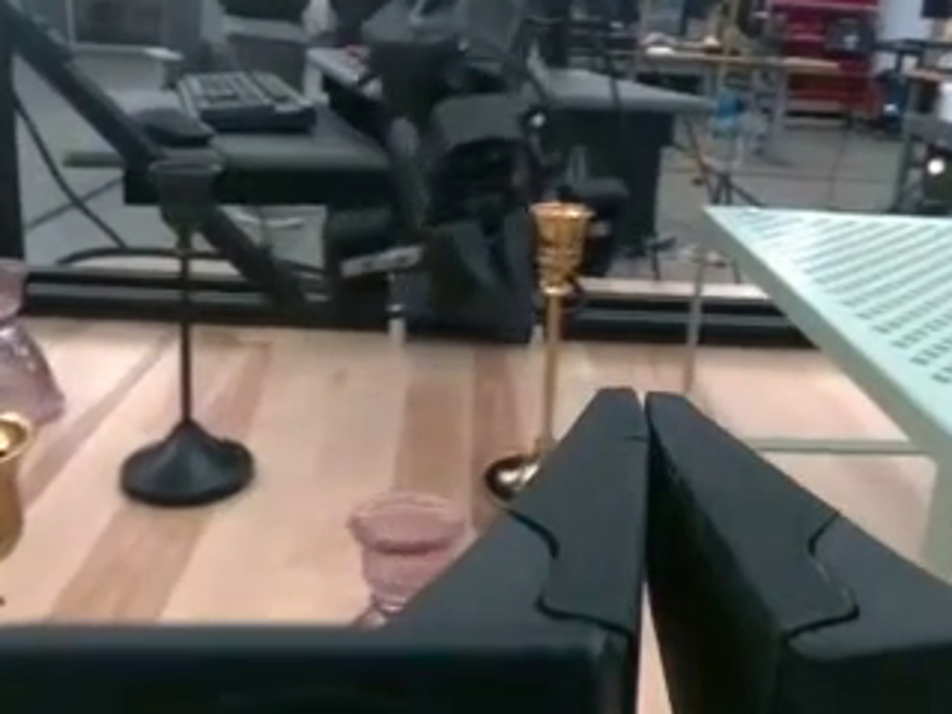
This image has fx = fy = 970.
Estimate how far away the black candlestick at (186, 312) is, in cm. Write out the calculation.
Actual size ≈ 17.9 cm
Edges: (186, 153), (186, 506)
Size in pixels = 506 - 153 = 353 px
Distance = focal length · actual size / size in pixels = 970 · 17.9 / 353 = 49.2 cm
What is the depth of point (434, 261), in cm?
55.4
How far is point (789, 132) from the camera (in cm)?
440.5
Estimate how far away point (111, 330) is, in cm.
72.6
